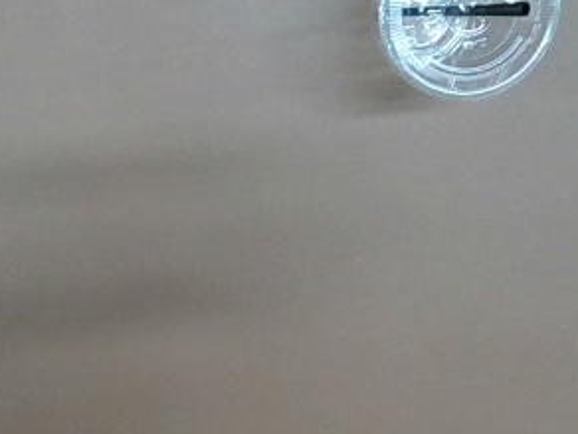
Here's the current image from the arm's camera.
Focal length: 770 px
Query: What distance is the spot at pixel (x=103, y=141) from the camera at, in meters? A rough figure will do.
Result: Approx. 0.58 meters.
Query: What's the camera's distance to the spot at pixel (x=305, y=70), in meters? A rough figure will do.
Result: Approx. 0.57 meters.
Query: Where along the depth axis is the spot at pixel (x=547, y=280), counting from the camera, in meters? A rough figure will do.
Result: Approx. 0.62 meters.
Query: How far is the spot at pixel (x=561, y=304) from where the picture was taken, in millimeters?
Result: Approx. 622 millimeters.
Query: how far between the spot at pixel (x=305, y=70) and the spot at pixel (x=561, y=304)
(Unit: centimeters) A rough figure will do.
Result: Approx. 27 centimeters.
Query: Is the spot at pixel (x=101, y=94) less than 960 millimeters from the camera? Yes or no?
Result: Yes.
